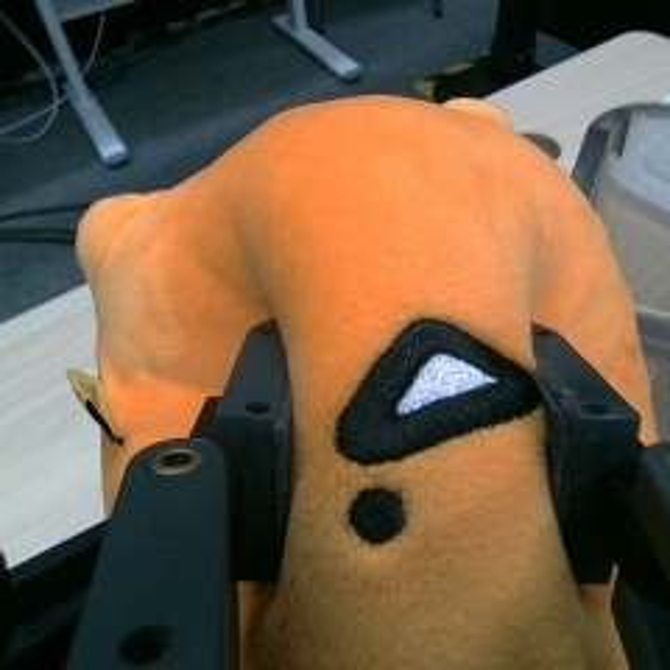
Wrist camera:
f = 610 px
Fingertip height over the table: 208 mm
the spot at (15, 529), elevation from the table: 0 mm
